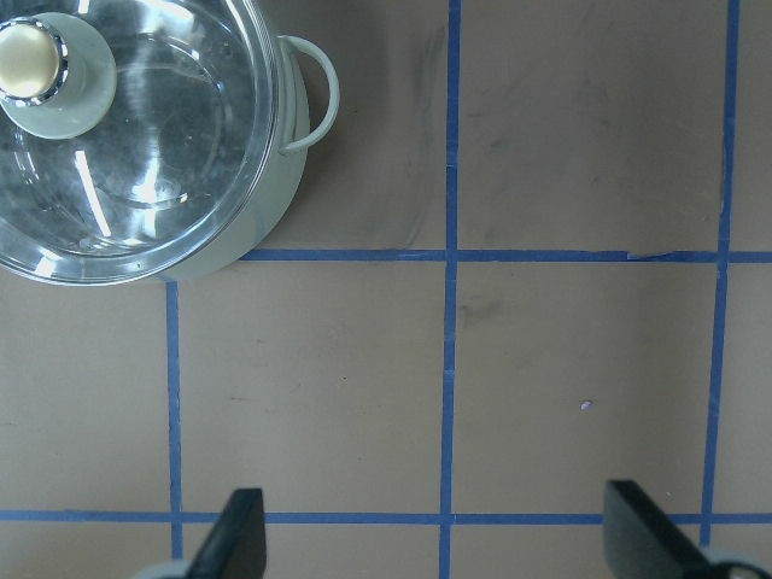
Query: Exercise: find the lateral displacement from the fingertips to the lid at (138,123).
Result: left 0.175 meters
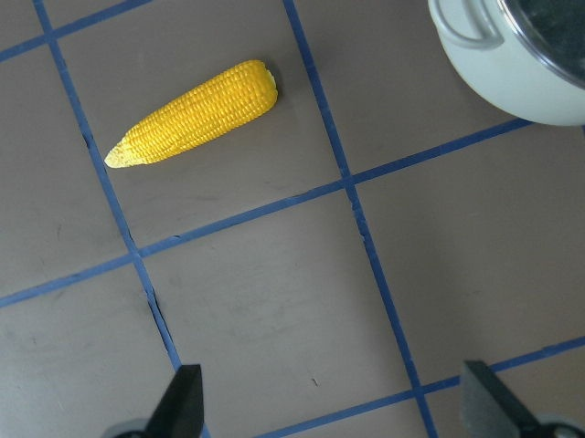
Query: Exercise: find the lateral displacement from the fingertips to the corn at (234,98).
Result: left 0.068 meters
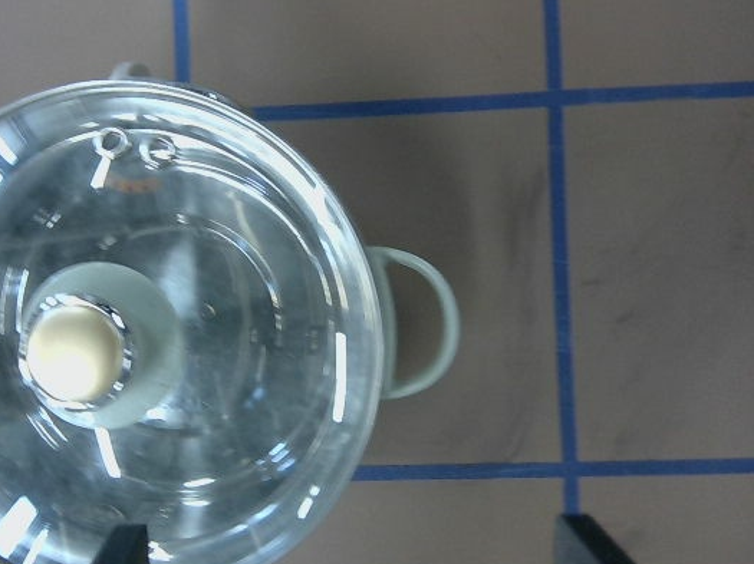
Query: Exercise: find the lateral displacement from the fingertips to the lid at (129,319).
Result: left 0.084 meters
